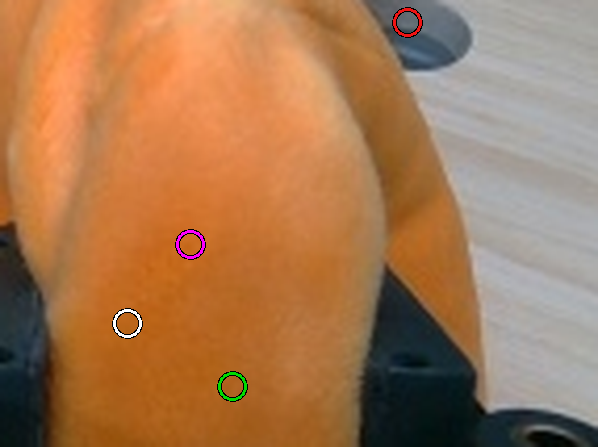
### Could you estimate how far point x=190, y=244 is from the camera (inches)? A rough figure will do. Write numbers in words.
three inches

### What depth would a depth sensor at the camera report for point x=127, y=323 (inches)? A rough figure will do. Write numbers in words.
three inches

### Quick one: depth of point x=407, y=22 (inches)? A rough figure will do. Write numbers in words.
fifteen inches

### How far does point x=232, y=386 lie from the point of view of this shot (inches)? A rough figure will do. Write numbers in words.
three inches

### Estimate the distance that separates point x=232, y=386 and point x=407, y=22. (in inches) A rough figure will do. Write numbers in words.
thirteen inches

